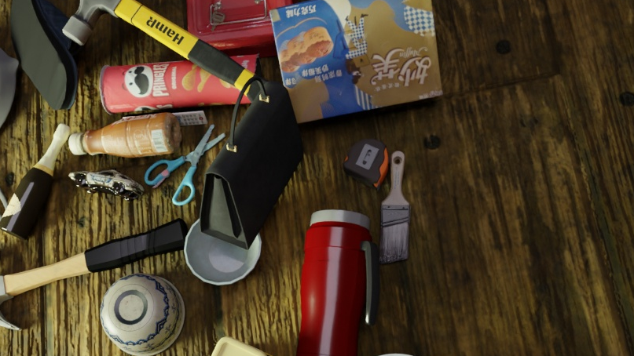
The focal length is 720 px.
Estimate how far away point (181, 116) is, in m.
1.061
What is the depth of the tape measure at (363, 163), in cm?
96.9
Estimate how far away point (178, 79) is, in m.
1.014
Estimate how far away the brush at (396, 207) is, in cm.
94.6
